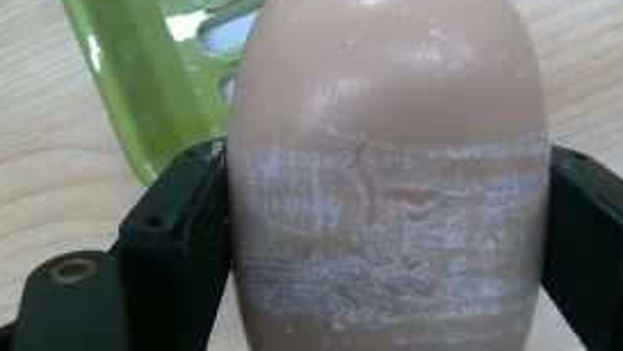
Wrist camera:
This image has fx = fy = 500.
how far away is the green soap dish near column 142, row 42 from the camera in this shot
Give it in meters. ~0.148 meters
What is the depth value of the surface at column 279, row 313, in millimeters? ~82 millimeters
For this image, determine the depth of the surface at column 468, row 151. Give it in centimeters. ~7.4 centimeters
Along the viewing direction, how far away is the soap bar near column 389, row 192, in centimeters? ~7.4 centimeters
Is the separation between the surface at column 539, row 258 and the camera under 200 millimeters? Yes
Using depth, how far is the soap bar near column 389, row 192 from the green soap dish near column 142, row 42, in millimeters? ~105 millimeters
